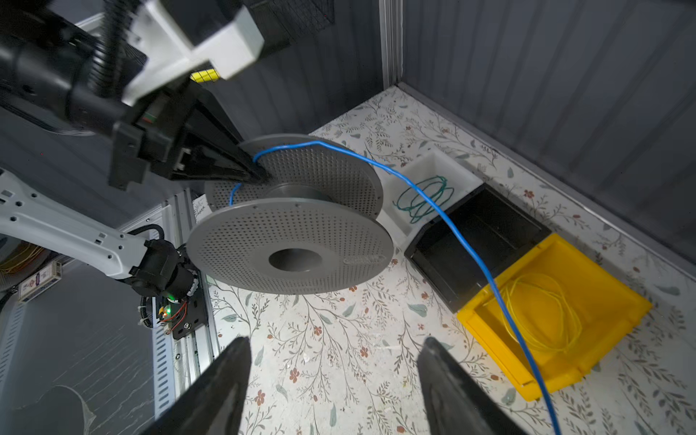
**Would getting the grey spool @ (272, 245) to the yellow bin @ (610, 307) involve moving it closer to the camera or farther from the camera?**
farther

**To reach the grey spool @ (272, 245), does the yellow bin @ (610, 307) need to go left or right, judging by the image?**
left

